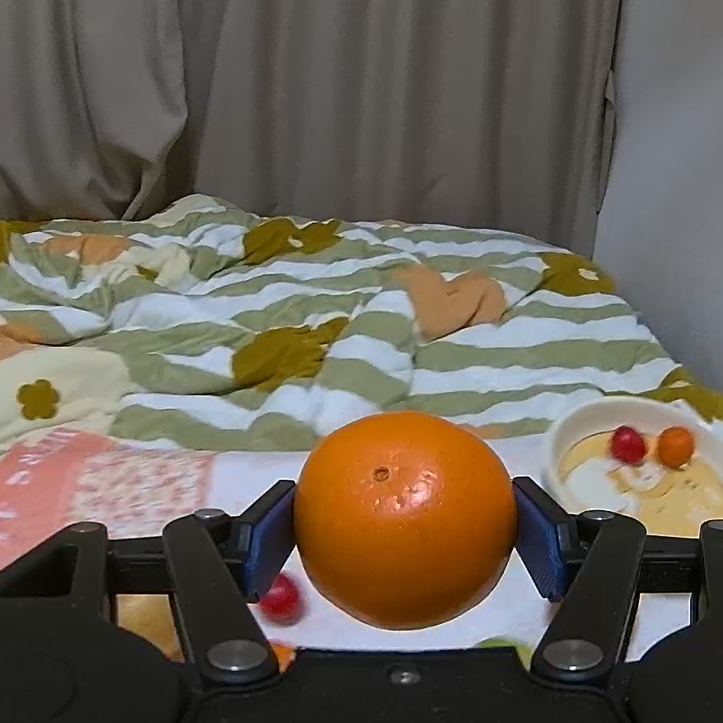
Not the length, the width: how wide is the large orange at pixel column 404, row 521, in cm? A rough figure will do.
around 5 centimeters

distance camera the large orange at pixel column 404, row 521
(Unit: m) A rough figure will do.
around 0.12 meters

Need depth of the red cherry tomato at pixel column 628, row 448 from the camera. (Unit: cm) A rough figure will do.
around 46 centimeters

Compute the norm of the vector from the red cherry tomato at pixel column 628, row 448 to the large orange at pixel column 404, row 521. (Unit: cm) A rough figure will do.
around 40 centimeters

